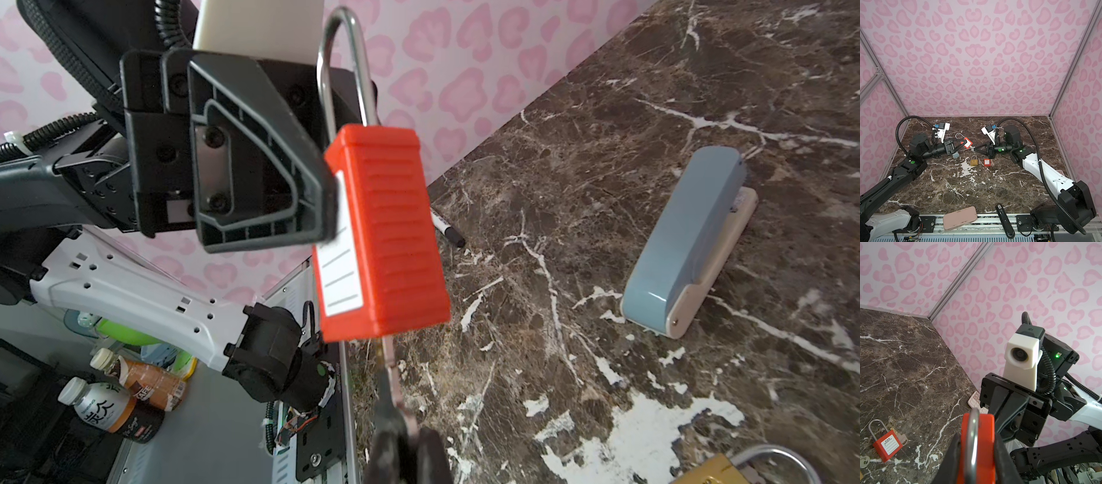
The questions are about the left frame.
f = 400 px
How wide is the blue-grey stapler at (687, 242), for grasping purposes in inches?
Roughly 2.7 in
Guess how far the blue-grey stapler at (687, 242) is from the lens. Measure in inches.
Roughly 12.0 in
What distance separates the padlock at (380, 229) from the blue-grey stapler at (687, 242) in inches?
Roughly 12.3 in
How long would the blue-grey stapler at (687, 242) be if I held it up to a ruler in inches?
Roughly 5.9 in
